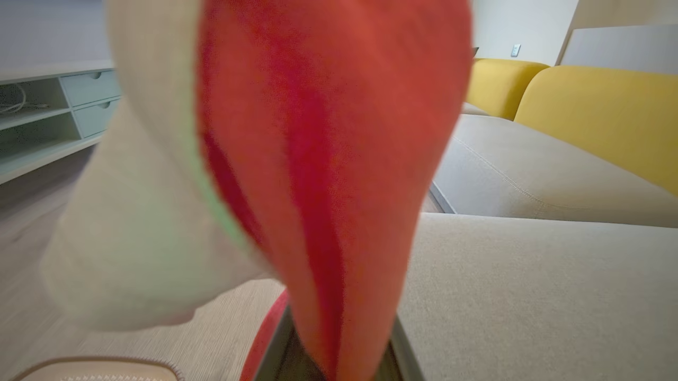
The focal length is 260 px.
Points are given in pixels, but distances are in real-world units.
Pixel 572,74 and pixel 488,325 sit about 1.535 metres from each other.
Straight-line distance, pixel 587,173 to pixel 599,36: 1.293 metres.
Between pixel 488,325 and pixel 503,192, the one that lies farther from the camera is pixel 503,192.
